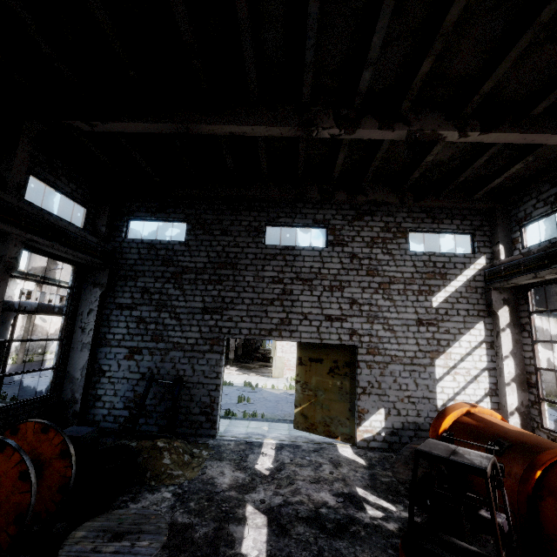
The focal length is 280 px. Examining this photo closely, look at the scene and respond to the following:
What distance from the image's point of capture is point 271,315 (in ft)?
38.7

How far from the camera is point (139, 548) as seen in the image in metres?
4.41

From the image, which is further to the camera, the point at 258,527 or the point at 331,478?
the point at 331,478

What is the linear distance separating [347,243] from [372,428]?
7573 millimetres

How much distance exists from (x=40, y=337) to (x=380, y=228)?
43.1 m

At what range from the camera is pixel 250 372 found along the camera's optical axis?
3044 centimetres

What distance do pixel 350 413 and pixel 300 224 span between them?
8278 mm

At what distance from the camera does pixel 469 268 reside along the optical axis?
11.9 metres

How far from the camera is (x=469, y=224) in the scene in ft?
40.4

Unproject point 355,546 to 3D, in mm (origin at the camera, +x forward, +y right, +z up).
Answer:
(5688, 1573, -5483)

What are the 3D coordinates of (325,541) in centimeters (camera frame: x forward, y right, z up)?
(575, 96, -543)

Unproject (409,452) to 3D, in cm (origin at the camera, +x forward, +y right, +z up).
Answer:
(802, 377, -503)

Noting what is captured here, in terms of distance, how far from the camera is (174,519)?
20.4ft

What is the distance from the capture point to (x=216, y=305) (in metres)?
12.0

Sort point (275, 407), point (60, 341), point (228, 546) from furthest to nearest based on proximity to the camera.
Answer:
point (275, 407), point (60, 341), point (228, 546)

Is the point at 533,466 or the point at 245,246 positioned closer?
the point at 533,466

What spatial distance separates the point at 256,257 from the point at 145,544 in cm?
948

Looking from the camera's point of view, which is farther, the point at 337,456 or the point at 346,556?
the point at 337,456

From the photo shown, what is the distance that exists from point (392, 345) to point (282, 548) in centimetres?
792

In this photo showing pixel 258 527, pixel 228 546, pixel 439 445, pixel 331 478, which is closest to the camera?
pixel 439 445

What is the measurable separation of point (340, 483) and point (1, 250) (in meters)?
11.6

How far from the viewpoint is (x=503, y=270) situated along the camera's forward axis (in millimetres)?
10781

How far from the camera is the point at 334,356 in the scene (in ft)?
39.8
